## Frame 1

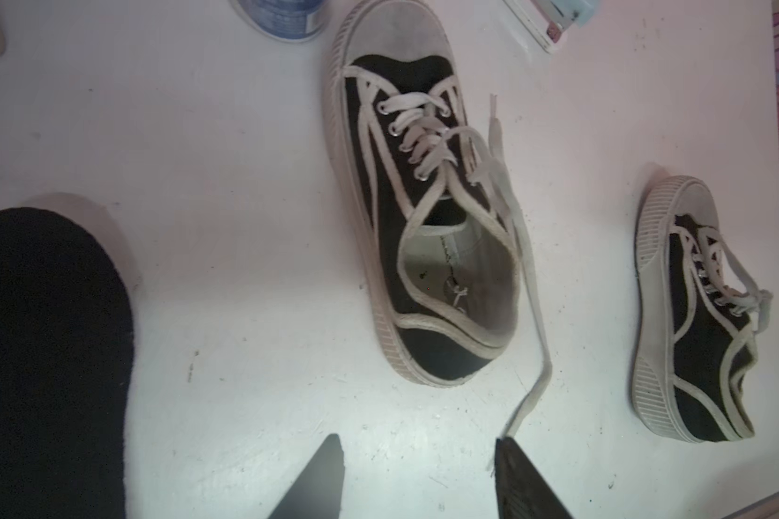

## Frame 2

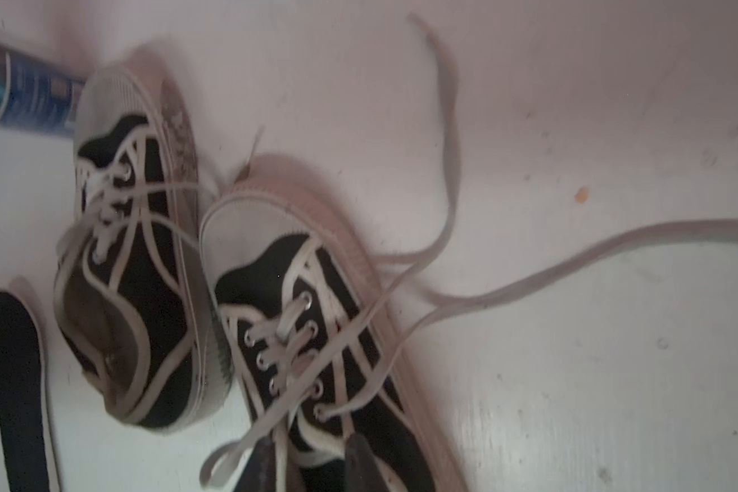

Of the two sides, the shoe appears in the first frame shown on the right.
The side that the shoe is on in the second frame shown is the left.
